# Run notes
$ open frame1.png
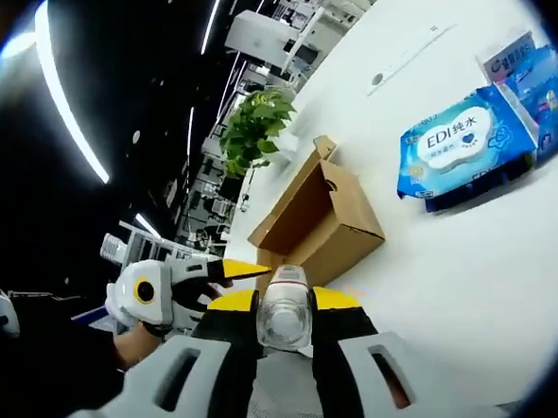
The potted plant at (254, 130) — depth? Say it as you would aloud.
Sixty-six centimetres.

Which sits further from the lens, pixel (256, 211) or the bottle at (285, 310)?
Pixel (256, 211).

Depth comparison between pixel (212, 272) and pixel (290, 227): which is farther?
Pixel (290, 227).

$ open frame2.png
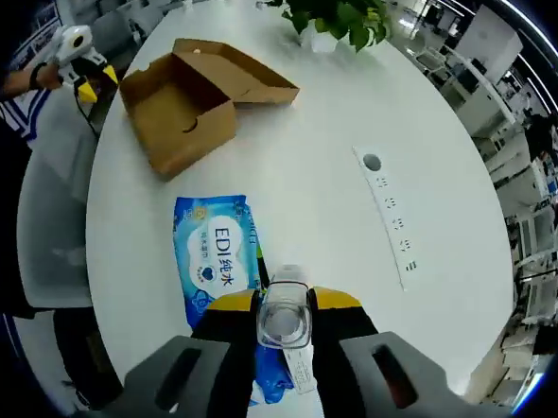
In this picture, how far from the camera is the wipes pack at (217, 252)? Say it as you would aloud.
Twenty-four centimetres.

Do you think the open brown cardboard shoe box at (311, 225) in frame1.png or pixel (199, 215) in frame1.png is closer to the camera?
The open brown cardboard shoe box at (311, 225) in frame1.png.

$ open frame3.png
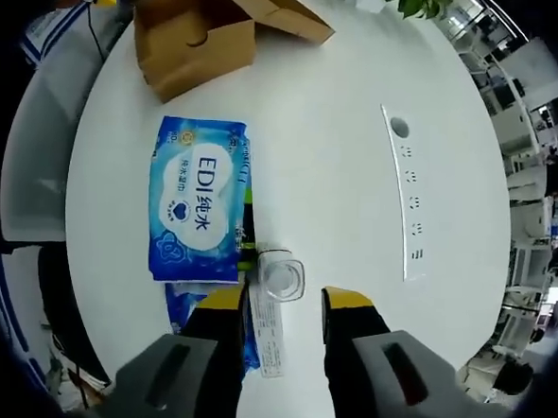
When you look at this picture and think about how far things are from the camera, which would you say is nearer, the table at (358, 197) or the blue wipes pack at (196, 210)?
The blue wipes pack.

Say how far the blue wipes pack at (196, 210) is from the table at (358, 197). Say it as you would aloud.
Twenty centimetres.

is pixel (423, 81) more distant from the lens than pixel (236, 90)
Yes.

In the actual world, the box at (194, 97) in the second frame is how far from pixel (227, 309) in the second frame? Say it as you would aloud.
Forty-four centimetres.

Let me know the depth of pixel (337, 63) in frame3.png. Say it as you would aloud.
Twenty-seven centimetres.

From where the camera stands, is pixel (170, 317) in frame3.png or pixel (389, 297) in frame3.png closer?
Pixel (170, 317) in frame3.png.

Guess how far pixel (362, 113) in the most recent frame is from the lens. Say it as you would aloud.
Twenty-seven centimetres.

